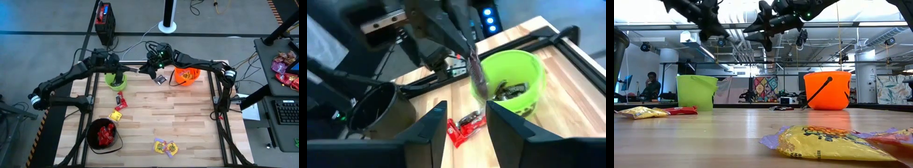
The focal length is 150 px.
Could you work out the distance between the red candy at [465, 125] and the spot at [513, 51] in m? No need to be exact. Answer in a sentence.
The estimated distance from the spot at [513, 51] to the red candy at [465, 125] is 0.22 metres.
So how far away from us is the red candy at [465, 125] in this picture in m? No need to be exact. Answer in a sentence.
The red candy at [465, 125] lies at roughly 0.40 metres from the camera.
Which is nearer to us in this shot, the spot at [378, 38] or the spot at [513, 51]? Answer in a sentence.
Of the spot at [378, 38] and the spot at [513, 51], the one in front from the camera's view is the spot at [378, 38].
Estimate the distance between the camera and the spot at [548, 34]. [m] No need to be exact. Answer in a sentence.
From the viewpoint of this photo, the spot at [548, 34] is 0.47 metres away.
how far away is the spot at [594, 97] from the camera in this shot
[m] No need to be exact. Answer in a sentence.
The camera sees the spot at [594, 97] at a depth of 0.32 metres.
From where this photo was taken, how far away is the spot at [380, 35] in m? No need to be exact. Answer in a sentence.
The spot at [380, 35] has a depth from the camera of 0.18 metres.
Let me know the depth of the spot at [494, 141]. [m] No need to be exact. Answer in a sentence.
Looking through the camera, the spot at [494, 141] is about 0.09 metres away.
